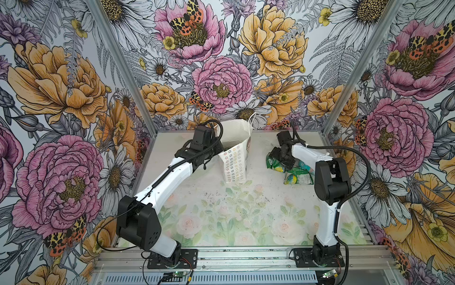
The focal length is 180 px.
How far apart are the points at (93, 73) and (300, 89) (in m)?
1.01
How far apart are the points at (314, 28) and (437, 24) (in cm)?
39.8
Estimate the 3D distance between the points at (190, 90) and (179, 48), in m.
0.23
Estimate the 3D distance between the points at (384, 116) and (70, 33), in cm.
127.7
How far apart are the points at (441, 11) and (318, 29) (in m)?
0.38
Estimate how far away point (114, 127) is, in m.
0.86
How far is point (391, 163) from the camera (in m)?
0.77
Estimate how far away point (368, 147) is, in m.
0.90
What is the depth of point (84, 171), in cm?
68.8
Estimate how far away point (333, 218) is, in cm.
60.2
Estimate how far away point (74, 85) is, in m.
0.64
